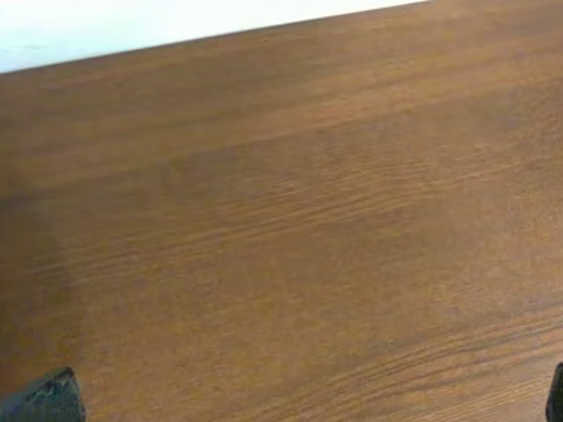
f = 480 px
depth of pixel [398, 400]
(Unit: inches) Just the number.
14.8
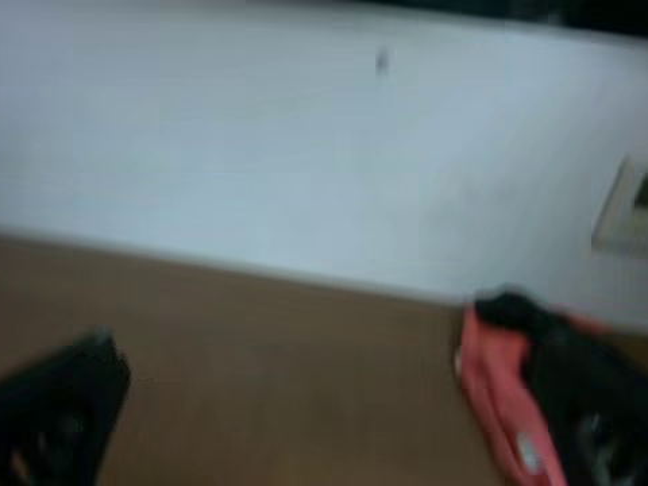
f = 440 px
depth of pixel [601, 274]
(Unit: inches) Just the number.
26.0
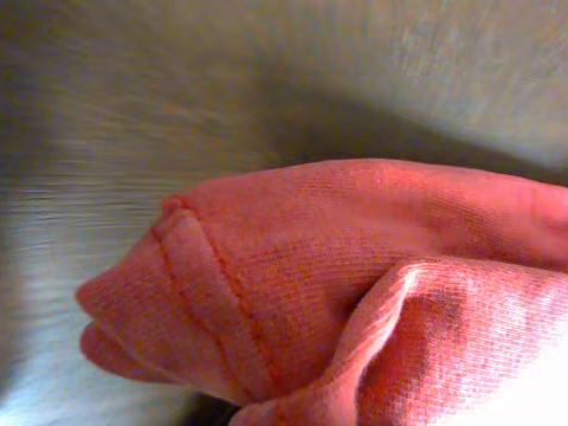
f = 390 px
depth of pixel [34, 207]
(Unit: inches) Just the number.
4.3
